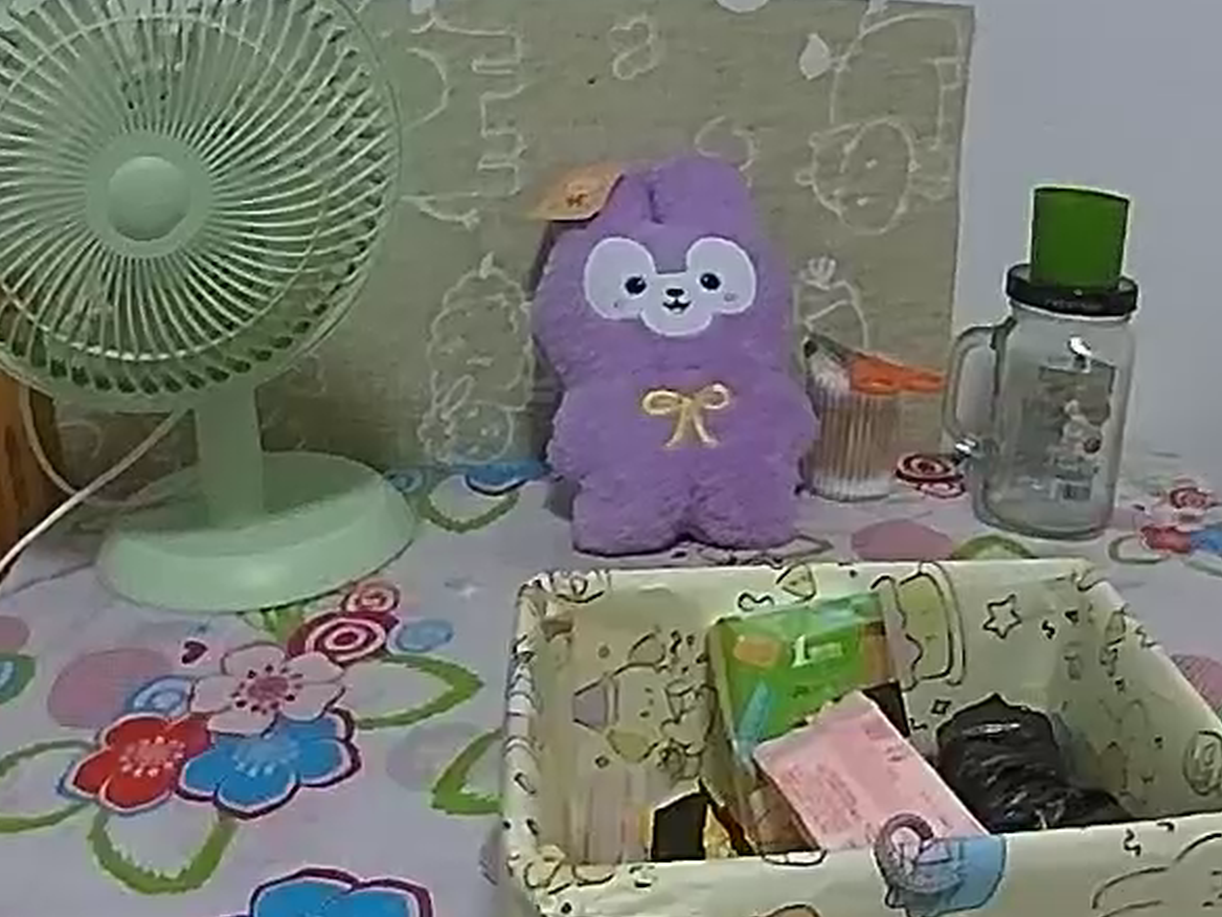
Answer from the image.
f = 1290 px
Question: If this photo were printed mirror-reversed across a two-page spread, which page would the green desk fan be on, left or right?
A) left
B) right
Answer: B

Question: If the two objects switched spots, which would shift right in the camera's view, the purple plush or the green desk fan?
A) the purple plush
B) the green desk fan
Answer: B

